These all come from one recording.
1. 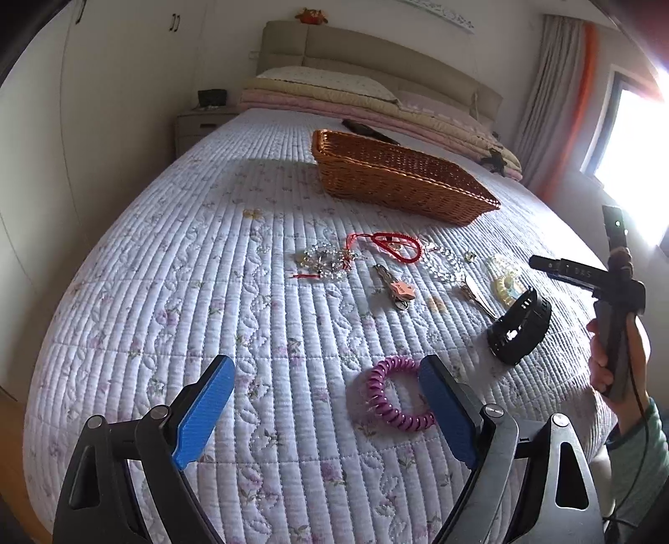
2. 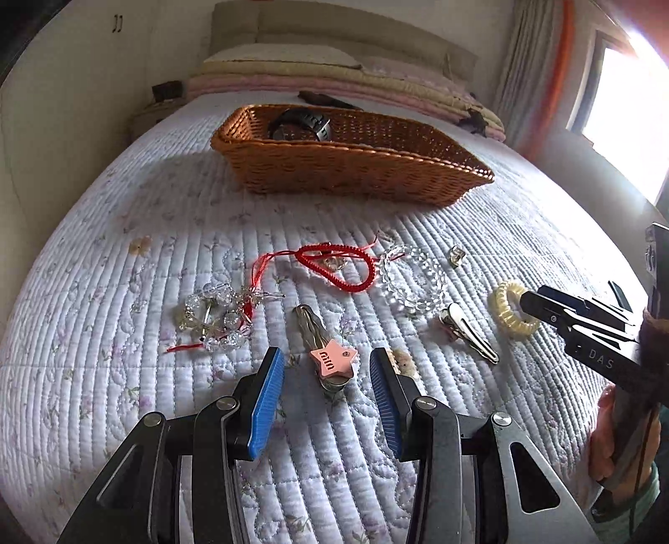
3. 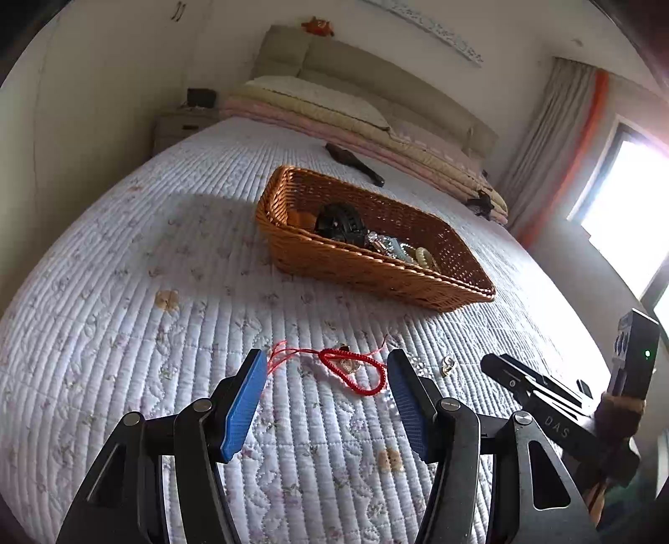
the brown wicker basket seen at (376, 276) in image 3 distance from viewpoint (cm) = 25.0
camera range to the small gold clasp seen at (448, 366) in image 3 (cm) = 23.8
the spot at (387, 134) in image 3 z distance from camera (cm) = 104.4
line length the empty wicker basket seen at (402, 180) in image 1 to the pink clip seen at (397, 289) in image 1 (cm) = 15.4
